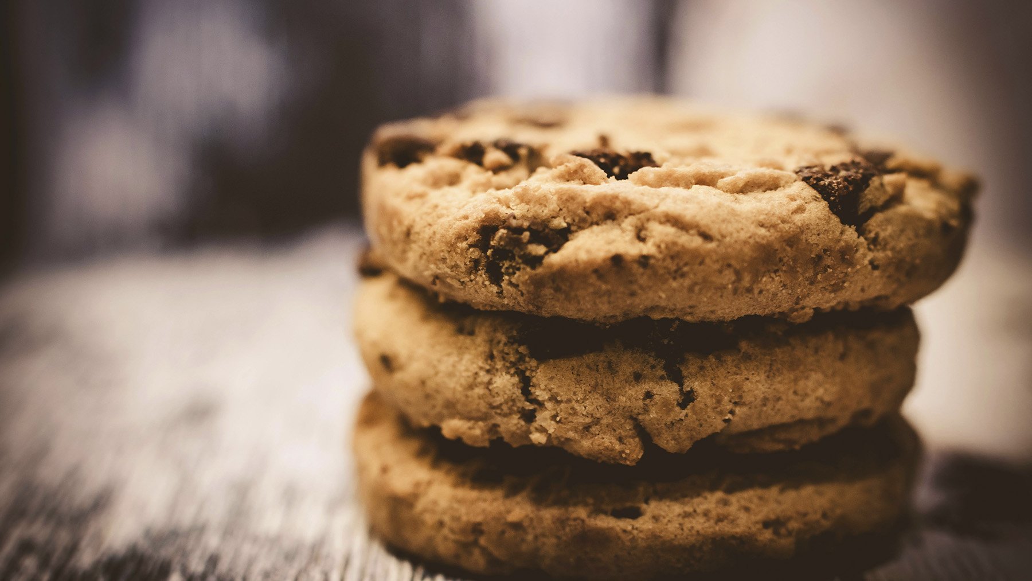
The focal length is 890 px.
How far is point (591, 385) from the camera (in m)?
0.090
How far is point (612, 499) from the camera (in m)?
0.094
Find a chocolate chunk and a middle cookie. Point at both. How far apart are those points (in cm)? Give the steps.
Chocolate chunk: pixel (517, 246), depth ≈ 8.6 cm
Middle cookie: pixel (632, 374), depth ≈ 8.9 cm
Difference in the image plane ≈ 1.7 cm
Depth difference = 8.9 - 8.6 = 0.3 cm
Distance = √(difference in the image plane² + depth difference²) = √(1.7² + 0.3²) = 1.7 cm
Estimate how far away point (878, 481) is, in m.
0.100
